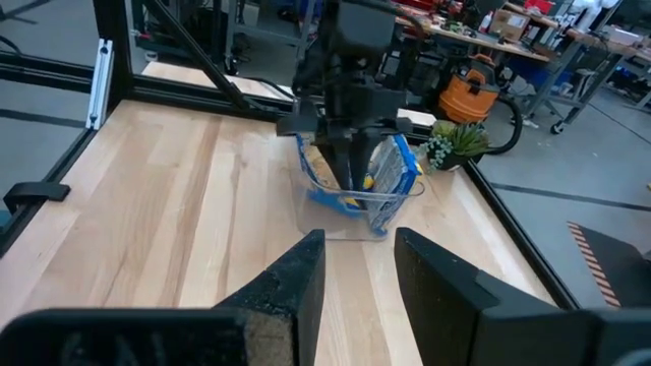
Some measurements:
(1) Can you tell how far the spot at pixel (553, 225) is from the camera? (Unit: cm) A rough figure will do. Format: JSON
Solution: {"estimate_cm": 223}
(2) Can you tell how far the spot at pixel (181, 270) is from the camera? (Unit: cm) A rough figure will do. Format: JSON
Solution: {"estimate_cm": 38}
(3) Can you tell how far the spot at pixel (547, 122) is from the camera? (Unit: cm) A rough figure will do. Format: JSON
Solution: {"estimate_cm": 372}
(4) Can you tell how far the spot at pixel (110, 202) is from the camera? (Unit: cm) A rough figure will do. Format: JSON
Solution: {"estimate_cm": 43}
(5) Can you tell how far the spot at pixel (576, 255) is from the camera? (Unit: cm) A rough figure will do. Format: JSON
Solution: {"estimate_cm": 203}
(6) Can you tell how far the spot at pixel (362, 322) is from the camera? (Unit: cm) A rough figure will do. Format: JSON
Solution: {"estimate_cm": 39}
